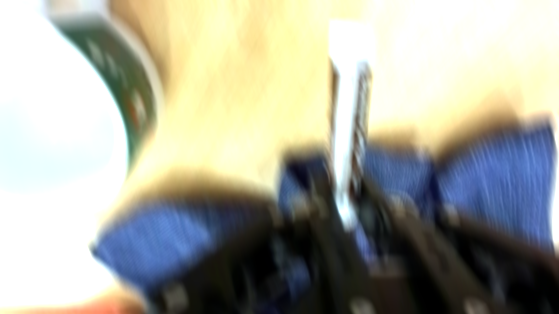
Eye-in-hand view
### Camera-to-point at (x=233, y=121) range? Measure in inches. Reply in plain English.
Depth: 10.2 inches.

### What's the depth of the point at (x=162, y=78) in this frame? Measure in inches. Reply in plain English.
The depth is 9.5 inches.

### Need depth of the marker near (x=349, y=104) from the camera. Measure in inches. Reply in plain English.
About 5.3 inches from the camera.

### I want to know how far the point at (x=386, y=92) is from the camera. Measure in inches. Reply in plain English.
Roughly 9.6 inches.

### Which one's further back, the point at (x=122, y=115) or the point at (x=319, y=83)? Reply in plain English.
The more distant is the point at (x=319, y=83).

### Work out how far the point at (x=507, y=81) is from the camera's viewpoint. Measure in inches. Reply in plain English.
It's about 9.3 inches away.

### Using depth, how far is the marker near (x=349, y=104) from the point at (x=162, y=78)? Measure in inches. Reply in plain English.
They're about 6.5 inches apart.

